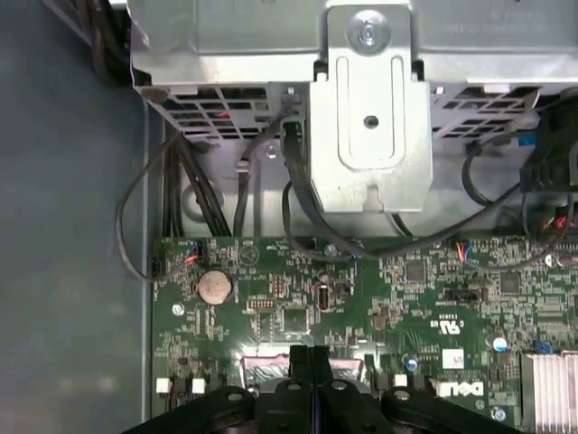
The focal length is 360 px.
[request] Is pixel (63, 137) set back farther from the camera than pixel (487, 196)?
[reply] no
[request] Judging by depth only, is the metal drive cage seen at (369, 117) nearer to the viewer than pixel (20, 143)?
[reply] no
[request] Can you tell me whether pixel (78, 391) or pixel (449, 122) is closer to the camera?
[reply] pixel (78, 391)
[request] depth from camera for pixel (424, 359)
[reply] 8.5in
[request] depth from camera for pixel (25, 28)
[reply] 4.6in
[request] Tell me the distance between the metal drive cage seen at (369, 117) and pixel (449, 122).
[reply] 3.1in
